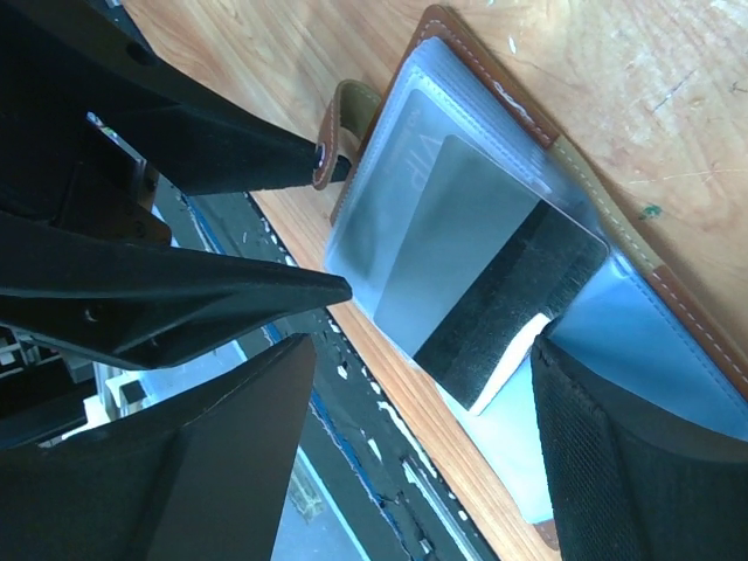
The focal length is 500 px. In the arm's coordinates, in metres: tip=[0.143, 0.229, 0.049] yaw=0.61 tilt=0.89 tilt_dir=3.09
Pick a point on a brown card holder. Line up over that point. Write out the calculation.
Brown card holder: at (350, 116)
Where the gripper would land: (453, 326)
Offset right in the image ≈ -0.058 m
Offset up in the image ≈ 0.060 m
Image right, in the arm's axes = (cos(yaw), sin(yaw)) = (cos(0.61), sin(0.61)) = (0.820, 0.573)
Image up, in the arm's axes = (-sin(yaw), cos(yaw)) = (-0.573, 0.820)
Move = offset right × image right + offset up × image up = -0.058 × (0.820, 0.573) + 0.060 × (-0.573, 0.820) = (-0.082, 0.016) m
New position = tip + move = (0.143, 0.229) + (-0.082, 0.016) = (0.061, 0.245) m
Length of the move = √((-0.082)² + 0.016²) = 0.084 m
Already lined up (within 0.02 m)? 0.084 ≥ 0.02, so no
